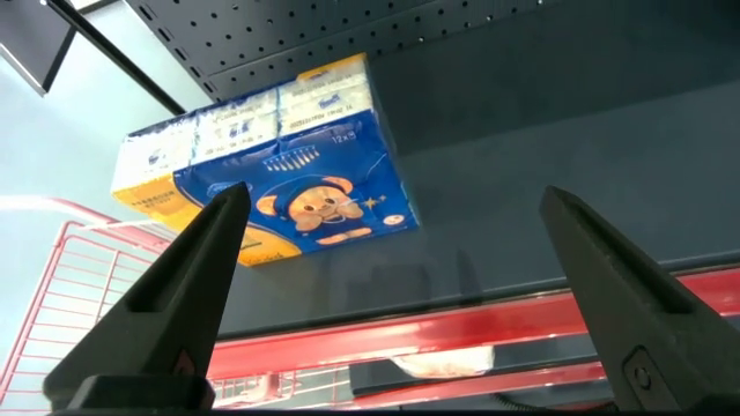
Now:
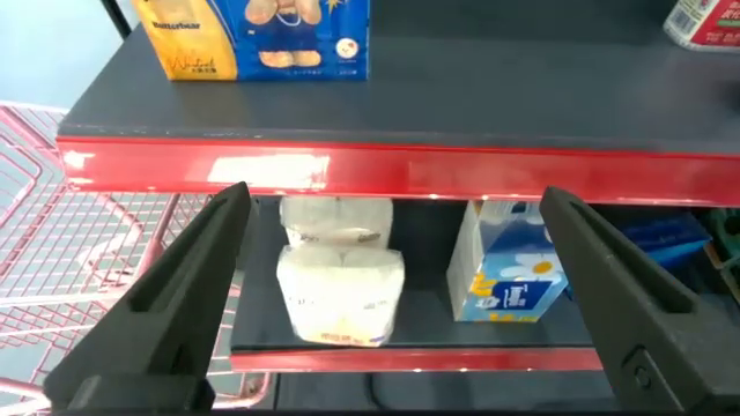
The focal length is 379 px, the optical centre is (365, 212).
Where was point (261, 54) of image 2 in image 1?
[318, 241]
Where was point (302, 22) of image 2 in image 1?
[347, 218]
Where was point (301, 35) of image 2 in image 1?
[348, 224]
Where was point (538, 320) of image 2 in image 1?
hidden
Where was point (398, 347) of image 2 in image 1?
[502, 371]
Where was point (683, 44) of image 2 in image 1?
out of view
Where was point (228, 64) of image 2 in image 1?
[292, 250]
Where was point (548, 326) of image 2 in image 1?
hidden
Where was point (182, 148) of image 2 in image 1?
[277, 343]
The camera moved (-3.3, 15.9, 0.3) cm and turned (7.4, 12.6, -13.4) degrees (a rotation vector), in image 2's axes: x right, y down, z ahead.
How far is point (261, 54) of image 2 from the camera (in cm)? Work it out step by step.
In image 1: (318, 241)
Lens distortion: small
With the camera's turn undone = (318, 241) rotated by (-7.4, -12.6, 13.4) degrees = (217, 271)
Disparity in y = 271 − 54 = 217 px
Pixels from centre = 271 − 212 = 59 px
Depth = (focal length × move down − pixels from centre × move ahead) ÷ disparity = (379 × 15.9 − 59 × 0.3) ÷ 217 = (6026.1 − 17.7) ÷ 217 = 6008.4 ÷ 217 = 27.7 cm
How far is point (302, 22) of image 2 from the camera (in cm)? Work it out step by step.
In image 1: (347, 218)
Lens distortion: small
With the camera's turn undone = (347, 218) rotated by (-7.4, -12.6, 13.4) degrees = (254, 254)
Disparity in y = 254 − 22 = 232 px
Pixels from centre = 254 − 212 = 42 px
Depth = (focal length × move down − pixels from centre × move ahead) ÷ disparity = (379 × 15.9 − 42 × 0.3) ÷ 232 = (6026.1 − 12.6) ÷ 232 = 6013.5 ÷ 232 = 25.9 cm
